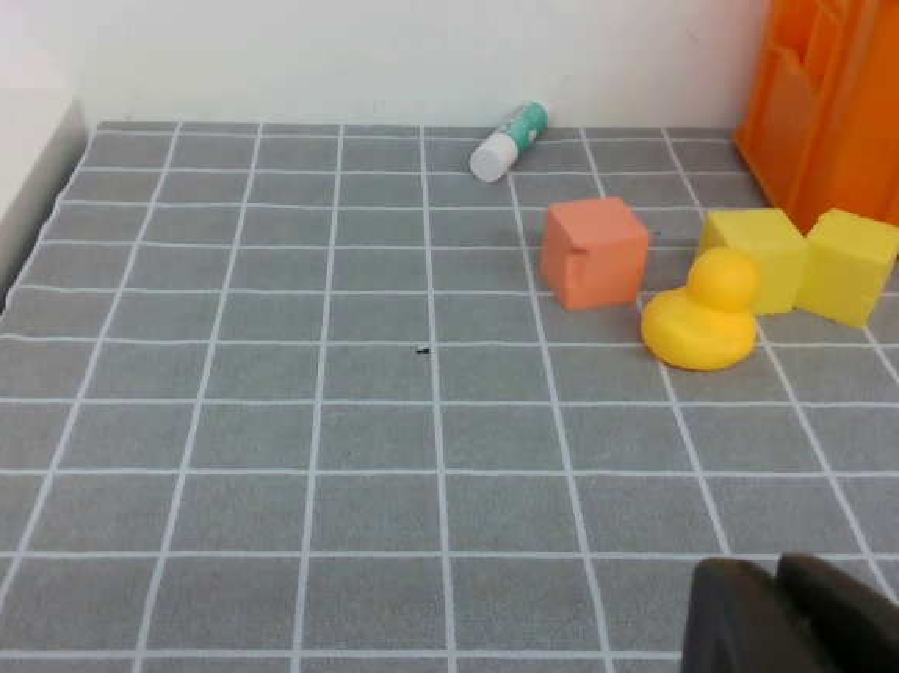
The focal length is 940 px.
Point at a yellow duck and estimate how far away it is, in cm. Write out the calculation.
Location: (699, 327)
Edge pixels: (695, 370), (704, 253)
Apparent span = √((704 - 695)² + (370 - 253)²) = 117 px
Real span ≈ 5.4 cm
Depth = focal length × real span / apparent span = 940 × 5.4 / 117 = 43.4 cm
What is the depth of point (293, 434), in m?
0.395
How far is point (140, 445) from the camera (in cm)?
39.0
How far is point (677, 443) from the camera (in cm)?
39.1
